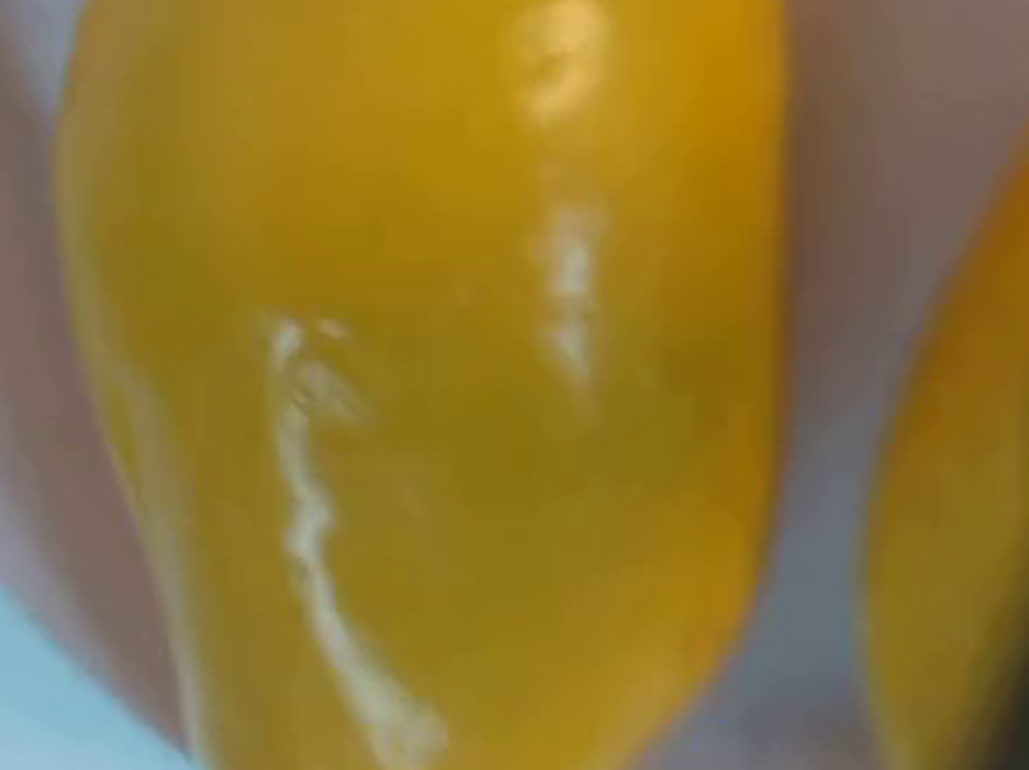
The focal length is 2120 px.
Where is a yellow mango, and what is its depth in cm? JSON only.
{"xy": [414, 148], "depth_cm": 17.0}
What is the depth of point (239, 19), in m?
0.173
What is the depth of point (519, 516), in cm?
18.1
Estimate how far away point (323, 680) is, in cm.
19.0
